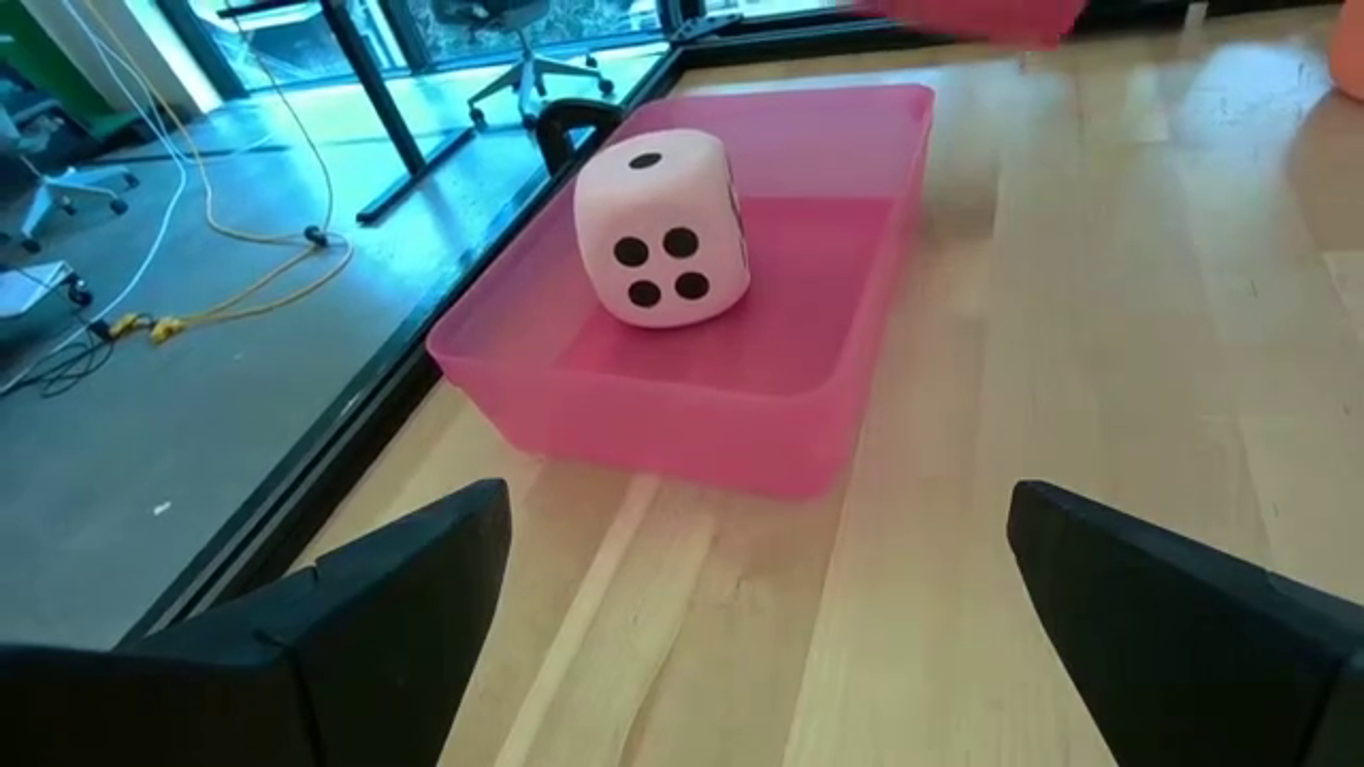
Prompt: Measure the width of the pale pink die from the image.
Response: 8.1 centimetres.

